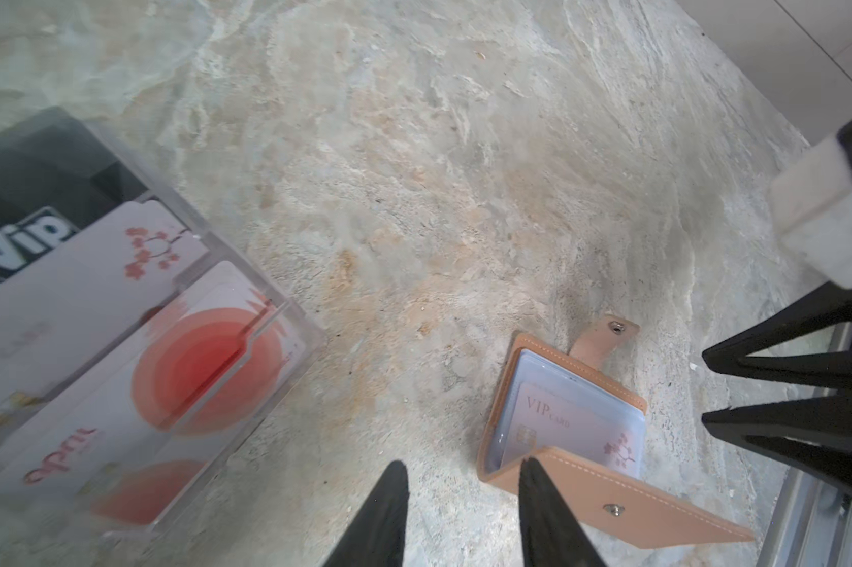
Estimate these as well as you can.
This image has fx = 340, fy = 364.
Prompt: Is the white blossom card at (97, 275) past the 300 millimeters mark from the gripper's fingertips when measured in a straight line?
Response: No

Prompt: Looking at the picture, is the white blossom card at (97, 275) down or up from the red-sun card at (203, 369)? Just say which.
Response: Up

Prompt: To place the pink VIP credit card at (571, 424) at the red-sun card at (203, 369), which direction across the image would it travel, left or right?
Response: Left

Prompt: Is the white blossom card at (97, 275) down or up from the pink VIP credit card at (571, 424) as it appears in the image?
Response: Up

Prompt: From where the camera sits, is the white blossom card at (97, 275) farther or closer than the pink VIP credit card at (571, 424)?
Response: Closer

